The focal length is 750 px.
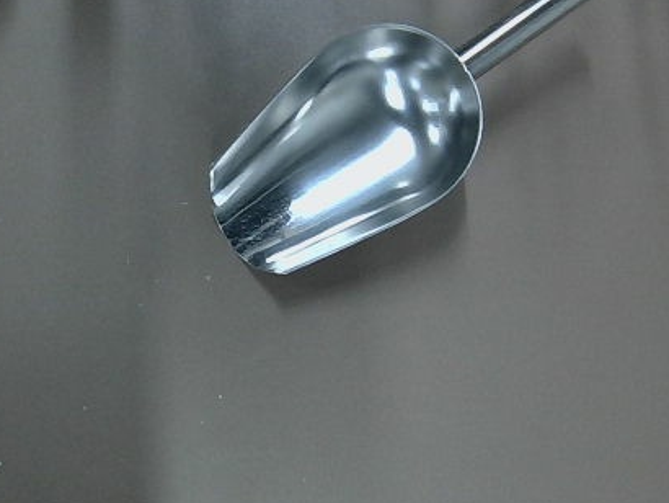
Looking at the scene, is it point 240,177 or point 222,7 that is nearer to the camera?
point 240,177

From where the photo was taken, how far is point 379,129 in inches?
15.47

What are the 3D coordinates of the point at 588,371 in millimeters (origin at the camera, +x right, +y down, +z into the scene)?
(134, 64, 406)

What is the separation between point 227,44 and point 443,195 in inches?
5.81

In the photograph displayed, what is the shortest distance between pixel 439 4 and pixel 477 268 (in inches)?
5.96

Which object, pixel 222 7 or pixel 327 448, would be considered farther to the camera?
pixel 222 7

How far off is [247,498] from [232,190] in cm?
15.9

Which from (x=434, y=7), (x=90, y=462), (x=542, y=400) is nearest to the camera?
(x=90, y=462)

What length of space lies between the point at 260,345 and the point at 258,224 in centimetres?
6.3

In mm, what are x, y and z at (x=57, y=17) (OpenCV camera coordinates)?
(-153, -129, 414)

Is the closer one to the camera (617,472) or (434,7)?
(617,472)

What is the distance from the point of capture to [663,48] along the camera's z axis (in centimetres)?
44.0

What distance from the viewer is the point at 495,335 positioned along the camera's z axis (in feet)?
1.329

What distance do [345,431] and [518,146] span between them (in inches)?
7.17

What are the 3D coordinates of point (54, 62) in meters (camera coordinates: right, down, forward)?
(-0.153, -0.103, 0.409)

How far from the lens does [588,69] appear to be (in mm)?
434

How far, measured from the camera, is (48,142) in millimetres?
402

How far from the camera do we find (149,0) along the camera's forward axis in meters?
0.420

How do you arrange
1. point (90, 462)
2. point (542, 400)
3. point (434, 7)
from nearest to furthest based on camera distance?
1. point (90, 462)
2. point (542, 400)
3. point (434, 7)

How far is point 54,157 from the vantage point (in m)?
0.401

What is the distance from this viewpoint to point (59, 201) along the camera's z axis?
0.397 m

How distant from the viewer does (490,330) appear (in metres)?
0.405

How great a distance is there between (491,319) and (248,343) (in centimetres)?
13.0
